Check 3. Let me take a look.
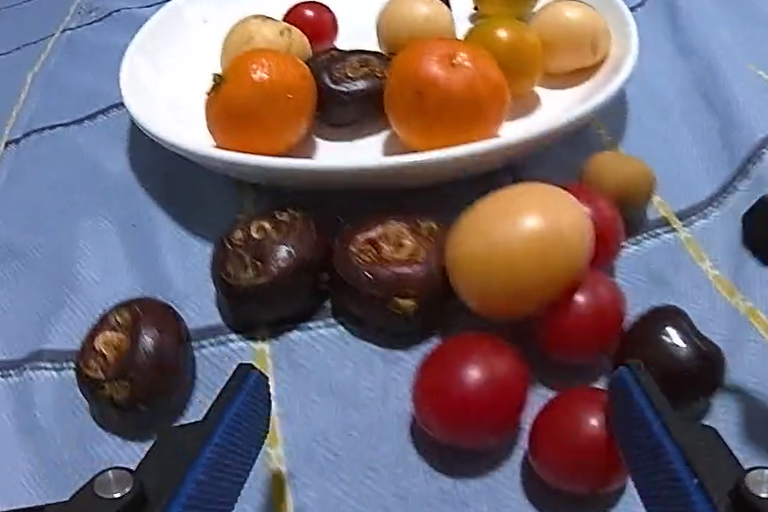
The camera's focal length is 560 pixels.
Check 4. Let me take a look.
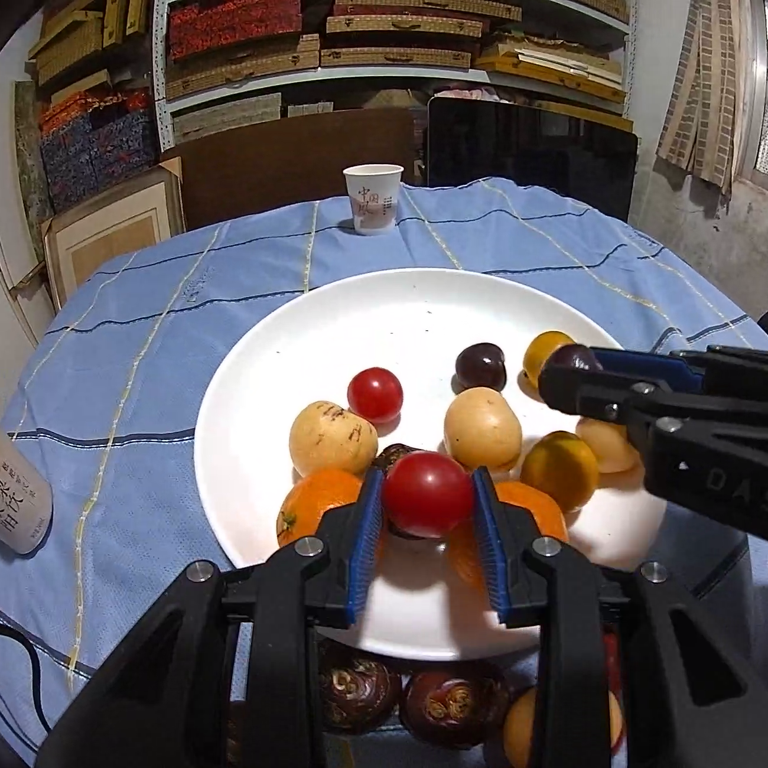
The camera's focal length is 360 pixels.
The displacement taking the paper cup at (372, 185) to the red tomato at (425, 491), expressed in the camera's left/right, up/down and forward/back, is 6 centimeters right, 27 centimeters down and 27 centimeters back.
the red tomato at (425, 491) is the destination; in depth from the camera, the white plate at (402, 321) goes closer
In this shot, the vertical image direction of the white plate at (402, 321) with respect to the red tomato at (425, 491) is up.
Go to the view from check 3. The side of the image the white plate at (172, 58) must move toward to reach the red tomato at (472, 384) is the right.
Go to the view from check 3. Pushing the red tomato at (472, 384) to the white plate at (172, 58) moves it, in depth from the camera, farther
